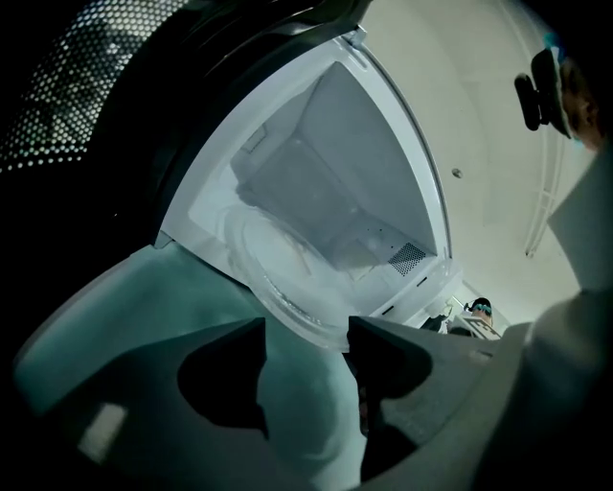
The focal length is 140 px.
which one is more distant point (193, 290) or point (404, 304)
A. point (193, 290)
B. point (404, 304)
B

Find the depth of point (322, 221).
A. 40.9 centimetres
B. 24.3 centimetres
A

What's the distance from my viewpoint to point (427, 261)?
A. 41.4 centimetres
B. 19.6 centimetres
B

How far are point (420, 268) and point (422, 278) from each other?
2.3 centimetres

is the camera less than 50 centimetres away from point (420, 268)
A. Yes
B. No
A

